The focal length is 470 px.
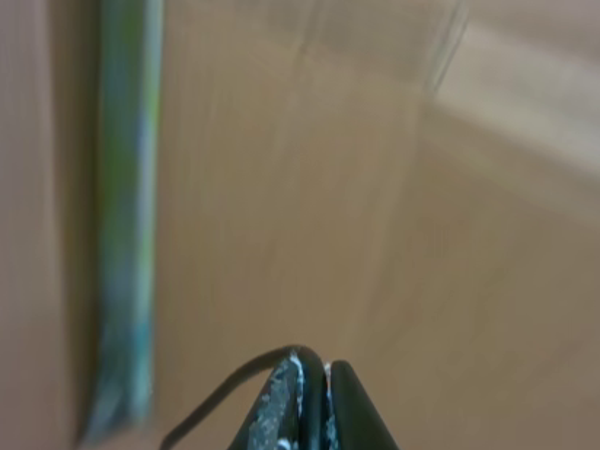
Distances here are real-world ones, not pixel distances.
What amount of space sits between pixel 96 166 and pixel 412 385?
277 mm

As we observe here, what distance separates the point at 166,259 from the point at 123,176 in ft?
0.245

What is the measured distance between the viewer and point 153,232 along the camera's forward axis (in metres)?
0.397

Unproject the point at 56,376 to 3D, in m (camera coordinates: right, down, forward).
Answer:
(-0.213, 0.132, 0.427)

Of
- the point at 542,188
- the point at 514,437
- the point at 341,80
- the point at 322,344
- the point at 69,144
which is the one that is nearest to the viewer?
the point at 542,188

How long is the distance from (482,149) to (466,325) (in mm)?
66

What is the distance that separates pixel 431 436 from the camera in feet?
0.666

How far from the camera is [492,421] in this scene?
6.89 inches

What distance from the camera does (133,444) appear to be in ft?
1.576

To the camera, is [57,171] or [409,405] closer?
[409,405]

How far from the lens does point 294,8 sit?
8.45 inches

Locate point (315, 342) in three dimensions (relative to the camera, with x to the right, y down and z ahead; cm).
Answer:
(0.9, 6.4, 25.8)

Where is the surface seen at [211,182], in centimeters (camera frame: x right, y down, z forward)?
(-5.6, -2.7, 30.5)

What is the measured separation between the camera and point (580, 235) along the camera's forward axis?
13.7 centimetres

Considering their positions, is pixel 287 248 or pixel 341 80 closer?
pixel 341 80

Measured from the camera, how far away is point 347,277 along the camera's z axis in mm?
224

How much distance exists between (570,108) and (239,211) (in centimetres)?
19.4

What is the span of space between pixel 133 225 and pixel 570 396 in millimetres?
353

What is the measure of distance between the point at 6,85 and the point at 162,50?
9.4 cm

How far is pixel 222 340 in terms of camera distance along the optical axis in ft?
1.134

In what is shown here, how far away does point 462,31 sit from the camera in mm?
154

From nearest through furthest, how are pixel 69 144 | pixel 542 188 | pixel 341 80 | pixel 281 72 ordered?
1. pixel 542 188
2. pixel 341 80
3. pixel 281 72
4. pixel 69 144

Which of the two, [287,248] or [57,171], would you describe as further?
[57,171]
